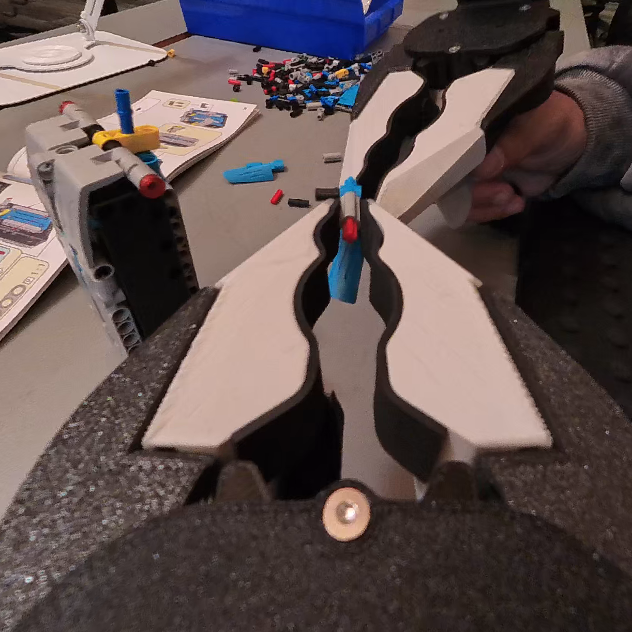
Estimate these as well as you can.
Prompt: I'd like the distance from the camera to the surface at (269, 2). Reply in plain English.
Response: Relative to the camera, the surface at (269, 2) sits at a depth of 0.493 metres.

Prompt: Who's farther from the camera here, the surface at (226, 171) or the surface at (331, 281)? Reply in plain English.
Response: Comparing the surface at (226, 171) with the surface at (331, 281), the object at greater depth is the surface at (226, 171).

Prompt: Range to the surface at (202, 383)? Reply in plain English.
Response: The image puts the surface at (202, 383) at a depth of 0.078 metres.

